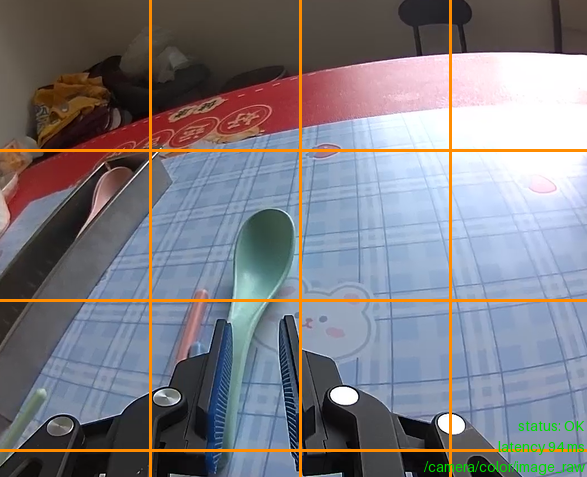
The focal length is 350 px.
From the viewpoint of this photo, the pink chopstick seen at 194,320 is 18.5 cm away.
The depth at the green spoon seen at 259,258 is 20.3 cm.
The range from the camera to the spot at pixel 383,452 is 6.0 cm.
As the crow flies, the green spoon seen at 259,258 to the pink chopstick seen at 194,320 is 5.2 cm.
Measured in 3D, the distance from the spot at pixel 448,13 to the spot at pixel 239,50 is 72.4 cm.
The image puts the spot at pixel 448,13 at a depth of 83.9 cm.
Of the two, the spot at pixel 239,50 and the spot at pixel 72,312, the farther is the spot at pixel 239,50.
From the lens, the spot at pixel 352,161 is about 27.5 cm away.
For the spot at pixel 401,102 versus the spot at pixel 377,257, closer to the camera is the spot at pixel 377,257.
